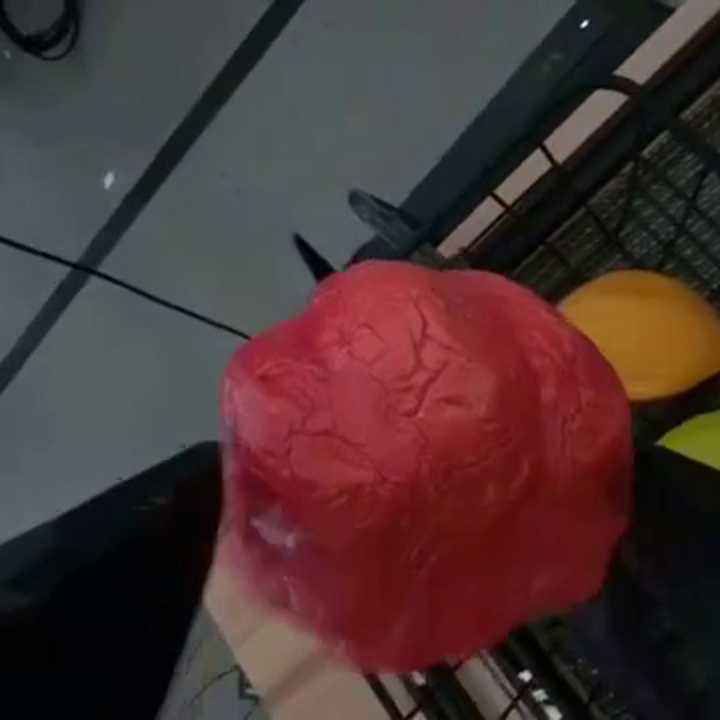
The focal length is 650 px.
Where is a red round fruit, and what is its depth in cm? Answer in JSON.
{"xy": [427, 461], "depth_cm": 9.5}
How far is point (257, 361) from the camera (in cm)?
10.3
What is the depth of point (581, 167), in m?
0.33
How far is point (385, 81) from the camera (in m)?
1.32
